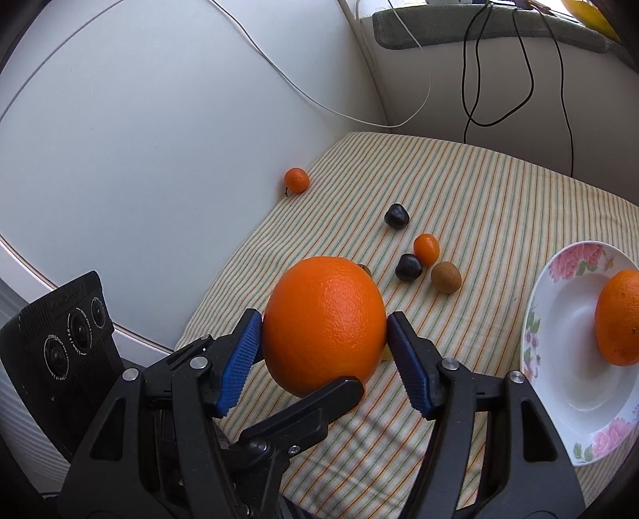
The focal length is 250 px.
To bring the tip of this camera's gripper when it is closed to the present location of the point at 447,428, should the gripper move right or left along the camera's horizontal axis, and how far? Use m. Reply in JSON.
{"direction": "right", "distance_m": 0.033}

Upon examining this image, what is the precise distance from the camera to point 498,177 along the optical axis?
22.2 cm

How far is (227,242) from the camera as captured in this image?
1.076ft

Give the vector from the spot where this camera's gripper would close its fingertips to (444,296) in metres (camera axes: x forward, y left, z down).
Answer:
(0.061, -0.105, 0.001)

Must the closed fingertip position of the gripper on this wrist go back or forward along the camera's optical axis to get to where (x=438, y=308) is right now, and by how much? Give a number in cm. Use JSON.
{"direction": "forward", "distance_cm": 5.7}

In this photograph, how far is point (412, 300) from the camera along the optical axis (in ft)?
0.66

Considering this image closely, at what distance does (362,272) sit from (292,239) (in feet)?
0.64

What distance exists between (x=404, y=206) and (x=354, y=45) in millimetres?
362

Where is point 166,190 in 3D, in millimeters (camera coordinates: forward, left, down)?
(241, 181, -73)

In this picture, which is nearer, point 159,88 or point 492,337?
point 492,337

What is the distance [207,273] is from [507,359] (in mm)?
358

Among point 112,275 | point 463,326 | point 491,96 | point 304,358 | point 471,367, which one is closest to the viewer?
point 304,358

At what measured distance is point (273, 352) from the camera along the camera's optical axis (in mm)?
104

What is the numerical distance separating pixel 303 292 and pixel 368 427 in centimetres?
13.2

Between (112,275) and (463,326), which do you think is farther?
(112,275)

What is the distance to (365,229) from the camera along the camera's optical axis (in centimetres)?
26.6

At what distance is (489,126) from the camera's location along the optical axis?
30.9 centimetres

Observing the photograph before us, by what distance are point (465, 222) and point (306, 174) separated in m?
0.23

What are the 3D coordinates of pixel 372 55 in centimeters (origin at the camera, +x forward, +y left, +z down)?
(36.1, -10.0, -38.6)

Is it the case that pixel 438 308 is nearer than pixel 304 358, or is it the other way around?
pixel 304 358

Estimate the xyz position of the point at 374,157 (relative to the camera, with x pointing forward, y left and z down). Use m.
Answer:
(0.331, -0.076, -0.136)

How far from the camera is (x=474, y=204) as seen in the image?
0.719 ft

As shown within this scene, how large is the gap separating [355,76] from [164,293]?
1.603 feet

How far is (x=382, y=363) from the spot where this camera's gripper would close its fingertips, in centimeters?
8.7

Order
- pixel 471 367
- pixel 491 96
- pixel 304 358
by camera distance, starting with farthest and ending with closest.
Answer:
1. pixel 491 96
2. pixel 471 367
3. pixel 304 358

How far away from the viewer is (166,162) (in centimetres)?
22.9

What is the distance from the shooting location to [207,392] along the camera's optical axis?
64mm
